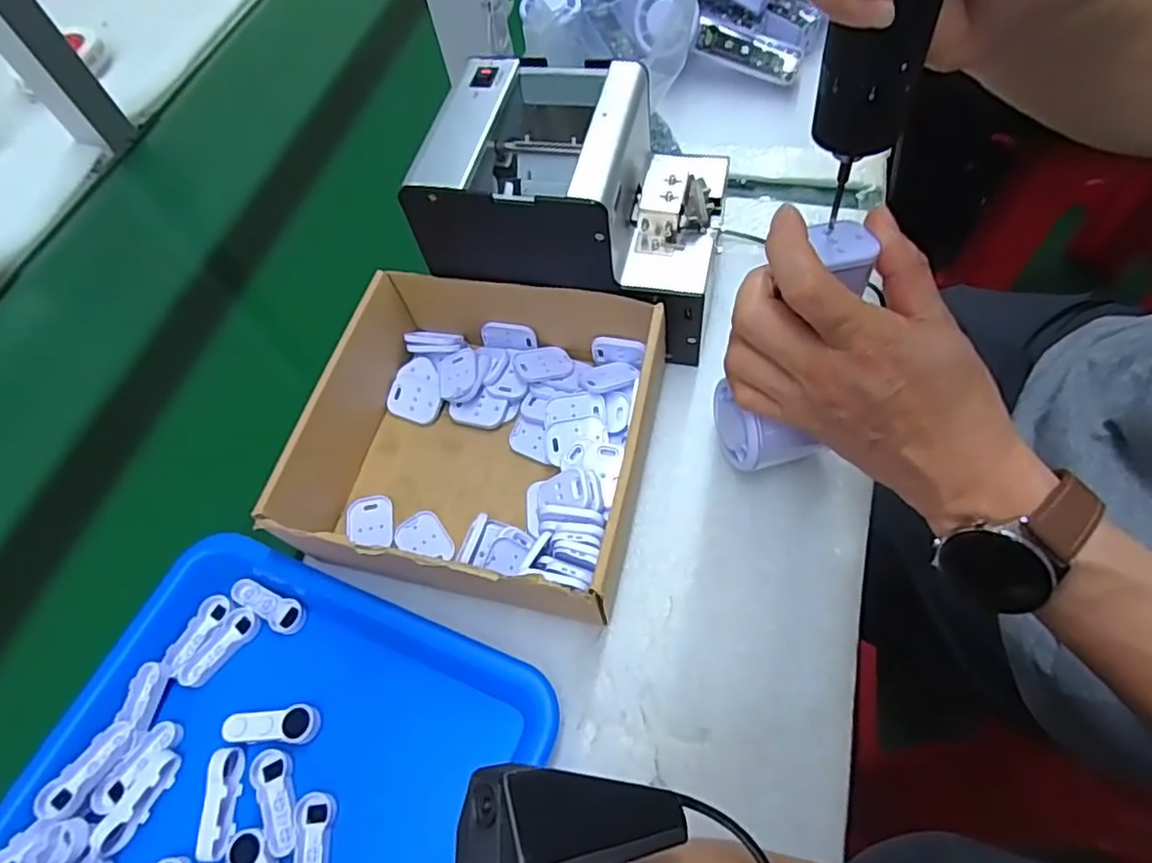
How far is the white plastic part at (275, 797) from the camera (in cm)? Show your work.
Opposite edges: (269, 748), (279, 858)
True size ≈ 5.8 cm
Size in pixels = √((279 − 269)² + (858 − 748)²) = 110 px
Focal length ≈ 640 px
Depth = focal length × true size / size in pixels = 640 × 5.8 / 110 = 33.7 cm
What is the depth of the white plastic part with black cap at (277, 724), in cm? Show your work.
Opposite edges: (222, 724), (320, 724)
True size ≈ 5.4 cm
Size in pixels = 320 − 222 = 98 px
Depth = focal length × true size / size in pixels = 640 × 5.4 / 98 = 35.3 cm
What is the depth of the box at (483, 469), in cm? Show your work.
Opposite edges: (308, 399), (642, 475)
True size ≈ 21.7 cm
Size in pixels = √((642 − 308)² + (475 − 399)²) = 343 px
Depth = focal length × true size / size in pixels = 640 × 21.7 / 343 = 40.5 cm
